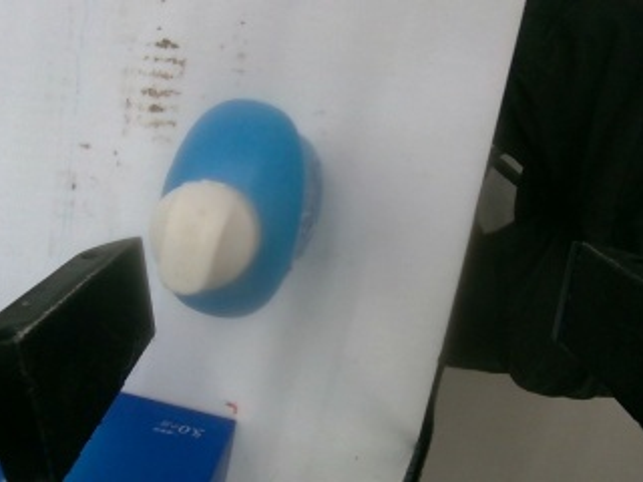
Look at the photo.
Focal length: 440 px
**If this picture were projected onto a translucent screen, which side would the blue box at pixel (x=159, y=440) be on for someone watching from behind it: left or right? Format: JSON**
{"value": "right"}

**Would turning the camera left swing it toward or away from the blue box at pixel (x=159, y=440)? Format: JSON**
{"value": "toward"}

